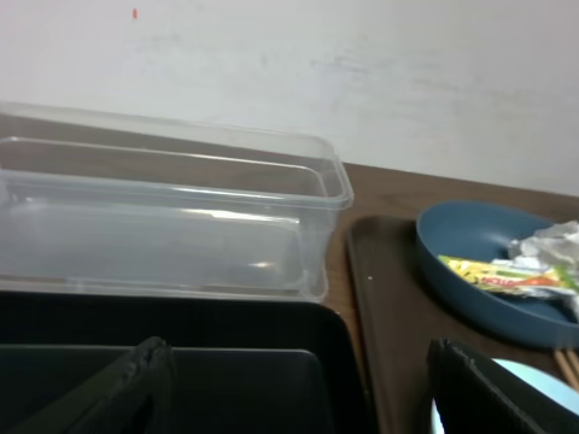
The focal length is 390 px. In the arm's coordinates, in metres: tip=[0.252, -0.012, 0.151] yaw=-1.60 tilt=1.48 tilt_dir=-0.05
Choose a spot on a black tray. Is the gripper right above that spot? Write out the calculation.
Black tray: pixel (280, 387)
Where the gripper would land: below the image
Error right in the image: about 0.018 m
Error up in the image: about 0.104 m
Image right, in the arm's axes = (cos(yaw), sin(yaw)) = (cos(-1.60), sin(-1.60)) = (-0.029, -1.000)
Image up, in the arm's axes = (-sin(yaw), cos(yaw)) = (1.000, -0.029)
Move = error right * image right + error up * image up = 0.018 * (-0.029, -1.000) + 0.104 * (1.000, -0.029) = (0.103, -0.021) m
Goal = tip + move = (0.252, -0.012) + (0.103, -0.021) = (0.355, -0.033) m
Distance to move = sqrt(0.103^2 + (-0.021)^2) = 0.105 m
Lined up (within 0.02 m)? 0.105 >= 0.02, so no
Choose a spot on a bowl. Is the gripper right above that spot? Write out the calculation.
Bowl: pixel (466, 229)
Where the gripper would land: below the image
Error right in the image: about 0.223 m
Error up in the image: about 0.316 m
Image right, in the arm's axes = (cos(yaw), sin(yaw)) = (cos(-1.60), sin(-1.60)) = (-0.029, -1.000)
Image up, in the arm's axes = (-sin(yaw), cos(yaw)) = (1.000, -0.029)
Move = error right * image right + error up * image up = 0.223 * (-0.029, -1.000) + 0.316 * (1.000, -0.029) = (0.310, -0.232) m
Goal = tip + move = (0.252, -0.012) + (0.310, -0.232) = (0.562, -0.244) m
Distance to move = sqrt(0.310^2 + (-0.232)^2) = 0.387 m
Lined up (within 0.02 m)? 0.387 >= 0.02, so no
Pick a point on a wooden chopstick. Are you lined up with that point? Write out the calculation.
Wooden chopstick: pixel (569, 363)
Where the gripper would land: below the image
Error right in the image: about 0.262 m
Error up in the image: about 0.152 m
Image right, in the arm's axes = (cos(yaw), sin(yaw)) = (cos(-1.60), sin(-1.60)) = (-0.029, -1.000)
Image up, in the arm's axes = (-sin(yaw), cos(yaw)) = (1.000, -0.029)
Move = error right * image right + error up * image up = 0.262 * (-0.029, -1.000) + 0.152 * (1.000, -0.029) = (0.144, -0.266) m
Goal = tip + move = (0.252, -0.012) + (0.144, -0.266) = (0.396, -0.278) m
Distance to move = sqrt(0.144^2 + (-0.266)^2) = 0.302 m
Lined up (within 0.02 m)? 0.302 >= 0.02, so no
